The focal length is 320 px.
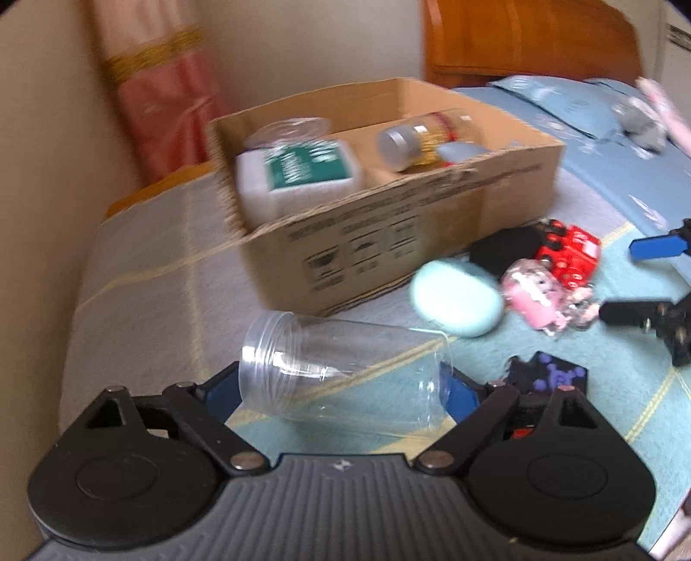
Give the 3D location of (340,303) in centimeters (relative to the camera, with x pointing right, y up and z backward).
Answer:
(0.0, -0.9, -19.9)

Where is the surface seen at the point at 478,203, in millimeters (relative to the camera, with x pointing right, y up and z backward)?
(89, 55, -192)

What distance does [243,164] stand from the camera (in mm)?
218

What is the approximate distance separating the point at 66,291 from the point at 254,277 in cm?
31.1

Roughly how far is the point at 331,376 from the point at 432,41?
107.1cm

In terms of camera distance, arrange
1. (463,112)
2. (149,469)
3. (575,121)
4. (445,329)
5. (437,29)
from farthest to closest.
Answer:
(437,29) > (575,121) > (463,112) > (445,329) > (149,469)

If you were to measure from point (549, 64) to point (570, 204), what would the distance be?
46.44 inches

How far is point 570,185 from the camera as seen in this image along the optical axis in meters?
0.287

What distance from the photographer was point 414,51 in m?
0.904

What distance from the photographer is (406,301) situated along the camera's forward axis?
0.675ft

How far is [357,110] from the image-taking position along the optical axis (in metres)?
0.358

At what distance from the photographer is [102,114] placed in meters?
0.440

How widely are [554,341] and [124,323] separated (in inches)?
12.20

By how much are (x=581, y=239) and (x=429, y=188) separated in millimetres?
137

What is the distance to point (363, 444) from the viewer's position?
0.150 meters

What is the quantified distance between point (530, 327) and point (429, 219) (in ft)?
0.316

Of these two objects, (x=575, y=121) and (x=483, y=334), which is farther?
(x=575, y=121)

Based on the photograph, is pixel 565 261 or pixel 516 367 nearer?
pixel 516 367

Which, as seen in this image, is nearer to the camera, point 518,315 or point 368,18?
point 518,315

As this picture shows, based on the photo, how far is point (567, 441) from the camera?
0.186 ft

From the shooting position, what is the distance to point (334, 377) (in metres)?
0.124

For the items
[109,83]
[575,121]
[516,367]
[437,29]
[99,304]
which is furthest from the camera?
[437,29]

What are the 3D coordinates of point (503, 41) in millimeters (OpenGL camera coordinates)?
(568, 866, -765)
